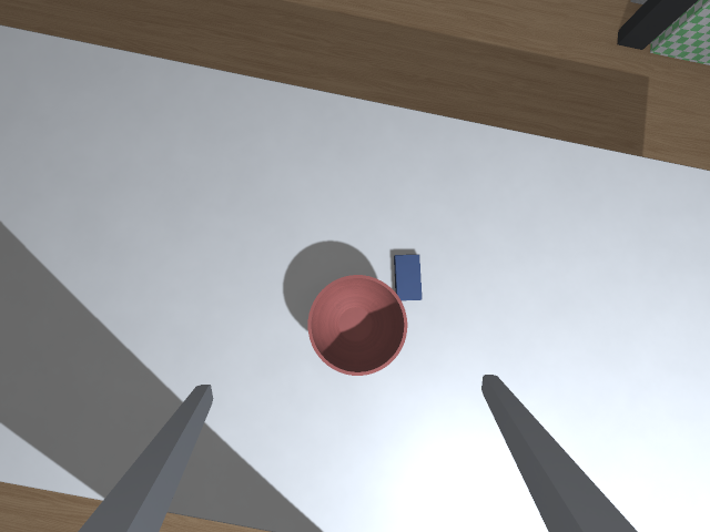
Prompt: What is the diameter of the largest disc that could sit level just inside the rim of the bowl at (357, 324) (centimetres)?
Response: about 10.8 cm

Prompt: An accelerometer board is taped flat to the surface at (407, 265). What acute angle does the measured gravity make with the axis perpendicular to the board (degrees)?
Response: about 0 degrees

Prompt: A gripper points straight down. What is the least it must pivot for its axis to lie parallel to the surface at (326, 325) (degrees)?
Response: about 39 degrees

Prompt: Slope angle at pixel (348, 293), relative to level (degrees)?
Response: about 55 degrees

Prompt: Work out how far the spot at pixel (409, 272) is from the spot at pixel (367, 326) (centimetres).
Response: about 9.1 cm

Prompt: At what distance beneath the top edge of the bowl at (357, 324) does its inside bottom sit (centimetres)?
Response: about 5.9 cm

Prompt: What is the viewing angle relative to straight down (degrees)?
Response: about 9 degrees

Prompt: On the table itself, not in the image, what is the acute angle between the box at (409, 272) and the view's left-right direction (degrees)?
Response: about 88 degrees

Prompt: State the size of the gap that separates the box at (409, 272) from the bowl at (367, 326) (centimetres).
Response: about 2.1 cm

